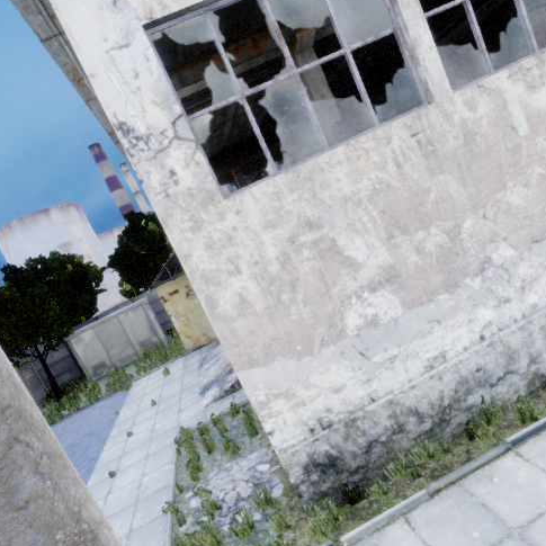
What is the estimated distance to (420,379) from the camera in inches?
246

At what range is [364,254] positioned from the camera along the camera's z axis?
5893 mm

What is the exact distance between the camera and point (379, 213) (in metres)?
5.91

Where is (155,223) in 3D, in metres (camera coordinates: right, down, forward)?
(-9.79, -4.10, 29.41)

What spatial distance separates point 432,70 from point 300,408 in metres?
5.78

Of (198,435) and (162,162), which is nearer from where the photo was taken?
(162,162)

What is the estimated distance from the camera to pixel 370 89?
22.6 meters

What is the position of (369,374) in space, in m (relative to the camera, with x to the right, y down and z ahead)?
(1.58, 1.68, 6.03)

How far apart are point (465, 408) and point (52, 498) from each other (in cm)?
698

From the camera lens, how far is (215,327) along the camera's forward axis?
5430mm

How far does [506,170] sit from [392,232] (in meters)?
2.27

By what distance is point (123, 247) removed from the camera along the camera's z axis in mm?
28353

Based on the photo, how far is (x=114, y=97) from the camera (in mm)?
4947

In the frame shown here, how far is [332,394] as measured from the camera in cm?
591

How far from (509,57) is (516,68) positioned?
1897cm

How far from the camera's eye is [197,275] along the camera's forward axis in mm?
5326

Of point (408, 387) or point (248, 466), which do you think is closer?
point (408, 387)

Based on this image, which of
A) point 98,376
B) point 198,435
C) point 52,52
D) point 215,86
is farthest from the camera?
point 98,376

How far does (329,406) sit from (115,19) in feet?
21.5

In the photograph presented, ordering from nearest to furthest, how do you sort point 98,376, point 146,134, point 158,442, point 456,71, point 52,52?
point 146,134
point 52,52
point 158,442
point 98,376
point 456,71

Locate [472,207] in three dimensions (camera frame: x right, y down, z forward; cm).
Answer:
(329, -108, 627)

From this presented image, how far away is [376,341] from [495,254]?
2556 mm

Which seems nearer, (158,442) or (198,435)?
(198,435)
